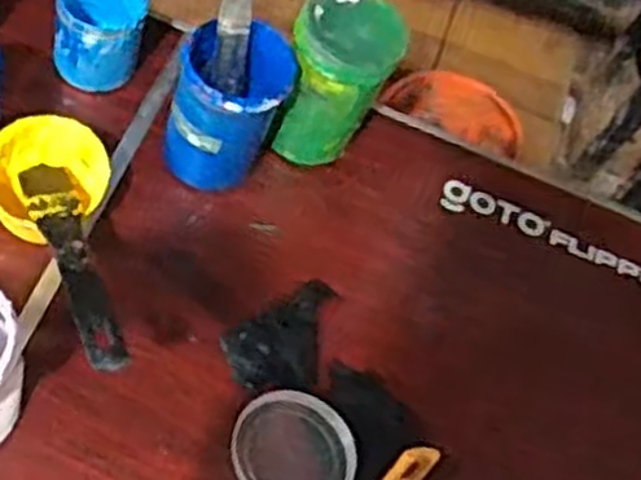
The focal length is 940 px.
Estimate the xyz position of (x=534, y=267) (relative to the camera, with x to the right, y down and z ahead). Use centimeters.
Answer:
(19.6, 2.3, 99.6)

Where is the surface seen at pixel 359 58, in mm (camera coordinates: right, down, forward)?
(31, -159, 851)

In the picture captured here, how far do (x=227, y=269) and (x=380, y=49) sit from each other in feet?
0.813

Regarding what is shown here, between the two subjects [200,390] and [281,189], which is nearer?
[200,390]

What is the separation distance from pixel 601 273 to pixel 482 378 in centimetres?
16.8

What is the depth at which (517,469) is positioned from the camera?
0.896 meters

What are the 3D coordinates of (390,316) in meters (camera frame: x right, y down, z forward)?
(0.059, 0.070, 0.931)

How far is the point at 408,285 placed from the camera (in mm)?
953

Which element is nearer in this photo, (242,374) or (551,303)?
(242,374)

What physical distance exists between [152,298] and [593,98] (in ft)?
4.013

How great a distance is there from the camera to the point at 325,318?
2.983 ft

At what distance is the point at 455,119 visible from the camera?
60.53 inches

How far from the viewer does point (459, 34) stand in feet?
6.014

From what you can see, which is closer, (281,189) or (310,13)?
(310,13)

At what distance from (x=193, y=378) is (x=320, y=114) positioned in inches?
10.75

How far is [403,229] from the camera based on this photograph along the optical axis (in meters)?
0.975

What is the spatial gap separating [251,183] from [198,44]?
0.563ft

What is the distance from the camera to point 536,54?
184.6cm

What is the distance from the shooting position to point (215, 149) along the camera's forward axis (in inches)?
33.88

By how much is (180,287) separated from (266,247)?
0.107 metres

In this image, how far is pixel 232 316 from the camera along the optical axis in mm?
890
